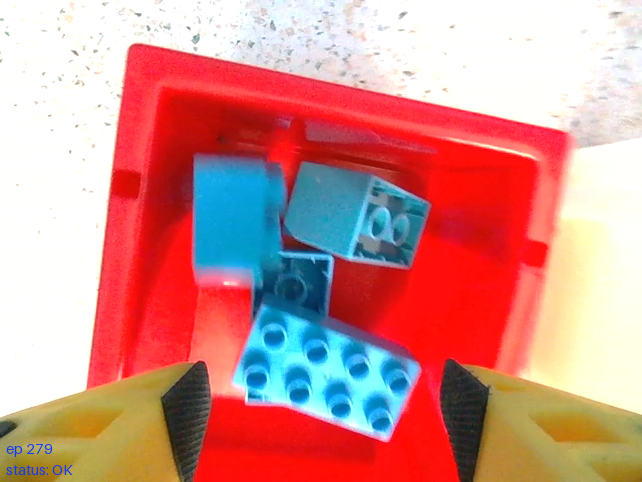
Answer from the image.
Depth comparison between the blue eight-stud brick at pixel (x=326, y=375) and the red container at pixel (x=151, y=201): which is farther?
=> the blue eight-stud brick
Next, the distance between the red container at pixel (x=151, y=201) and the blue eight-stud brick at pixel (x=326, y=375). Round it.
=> 3 inches
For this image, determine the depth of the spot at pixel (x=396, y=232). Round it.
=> 6 inches
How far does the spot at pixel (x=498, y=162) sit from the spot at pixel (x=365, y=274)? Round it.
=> 3 inches
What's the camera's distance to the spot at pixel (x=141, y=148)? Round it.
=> 4 inches
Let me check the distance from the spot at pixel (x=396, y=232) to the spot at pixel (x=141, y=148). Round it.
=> 4 inches
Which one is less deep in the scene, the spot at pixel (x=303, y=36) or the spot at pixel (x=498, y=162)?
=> the spot at pixel (x=498, y=162)
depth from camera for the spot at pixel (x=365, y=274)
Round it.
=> 7 inches
